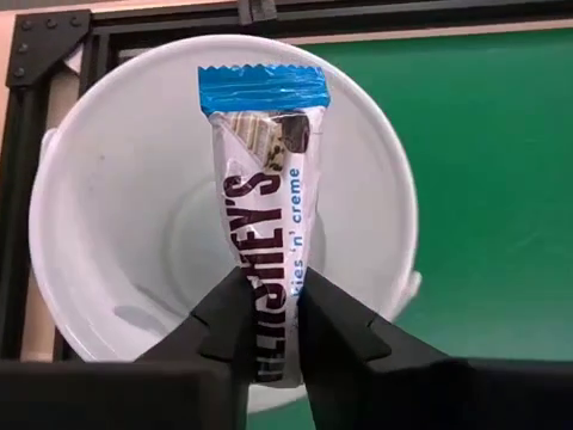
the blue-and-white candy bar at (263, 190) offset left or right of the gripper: left: 0.2 inches
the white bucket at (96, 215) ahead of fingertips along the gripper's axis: 2.7 inches
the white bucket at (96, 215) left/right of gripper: left
